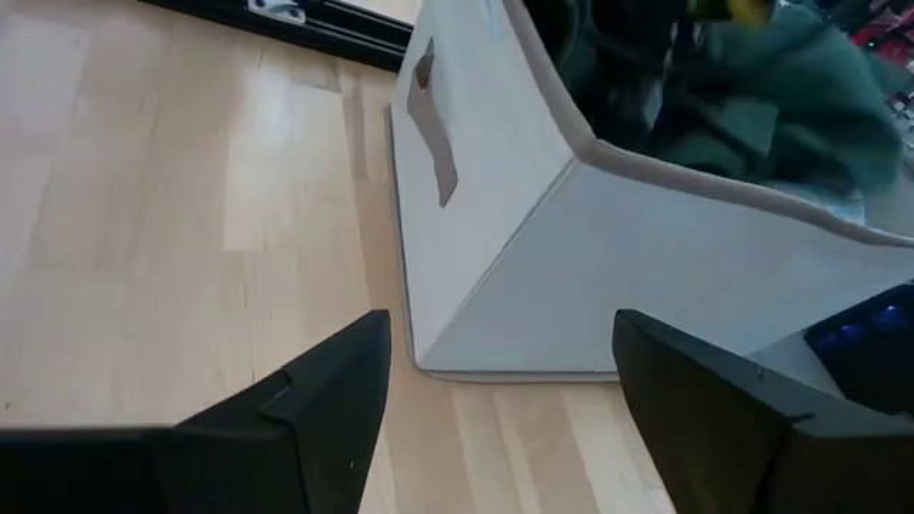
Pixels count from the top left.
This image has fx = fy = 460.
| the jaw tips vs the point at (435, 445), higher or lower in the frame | higher |
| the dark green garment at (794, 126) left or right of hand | right |
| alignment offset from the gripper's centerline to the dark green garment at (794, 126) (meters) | 0.208 right, 0.030 up |
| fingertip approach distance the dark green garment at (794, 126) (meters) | 0.211 |
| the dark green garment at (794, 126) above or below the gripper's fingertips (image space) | above |
